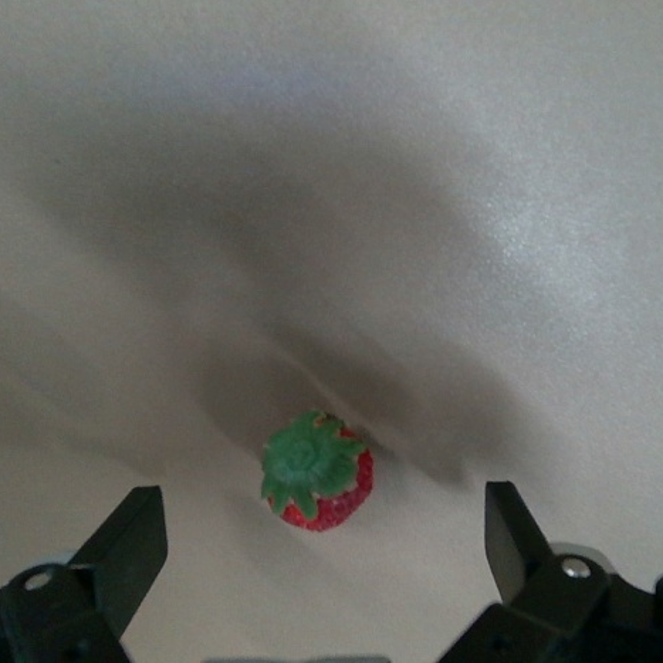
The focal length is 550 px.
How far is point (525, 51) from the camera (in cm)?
14.1
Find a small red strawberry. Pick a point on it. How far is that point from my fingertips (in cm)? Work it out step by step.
Where the fingertips would meet: at (326, 524), depth ~ 16.4 cm
Small red strawberry: at (317, 464), depth ~ 15.3 cm
Forward = object depth - fingertip depth = 15.3 - 16.4 = -1.1 cm
Right of the fingertips ~ -0.2 cm
Down from the fingertips ~ -2.1 cm
Distance = sqrt(forward**2 + right**2 + down**2) = sqrt((-1.1)**2 + (-0.2)**2 + (-2.1)**2) = 2.4 cm
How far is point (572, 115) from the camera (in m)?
0.143
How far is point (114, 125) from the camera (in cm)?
14.8
